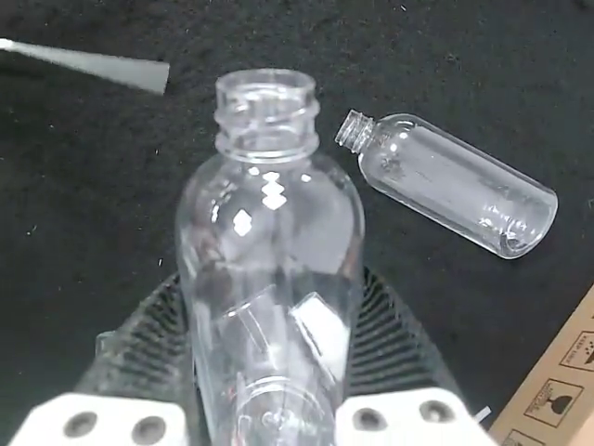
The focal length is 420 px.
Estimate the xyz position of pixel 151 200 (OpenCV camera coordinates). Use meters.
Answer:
(-0.078, -0.010, 0.234)

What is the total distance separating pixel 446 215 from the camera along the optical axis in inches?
9.41

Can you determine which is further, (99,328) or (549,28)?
(549,28)

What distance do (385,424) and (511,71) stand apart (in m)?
0.255

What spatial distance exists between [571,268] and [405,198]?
10.7cm

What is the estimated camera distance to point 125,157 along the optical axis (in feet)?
0.780

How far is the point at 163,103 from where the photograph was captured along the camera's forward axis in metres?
0.246

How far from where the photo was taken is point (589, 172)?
262 millimetres

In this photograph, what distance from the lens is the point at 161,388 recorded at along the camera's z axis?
10.9cm

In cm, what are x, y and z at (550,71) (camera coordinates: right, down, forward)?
(16.9, -9.6, 27.5)

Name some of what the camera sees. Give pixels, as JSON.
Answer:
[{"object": "open-necked clear bottle", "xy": [269, 204]}]

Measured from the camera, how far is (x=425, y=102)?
26.1 centimetres

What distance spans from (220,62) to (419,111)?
12.5 centimetres

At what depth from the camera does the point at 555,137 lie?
0.870 feet

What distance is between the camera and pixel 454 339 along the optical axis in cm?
23.2

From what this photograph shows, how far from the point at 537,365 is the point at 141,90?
0.272 meters
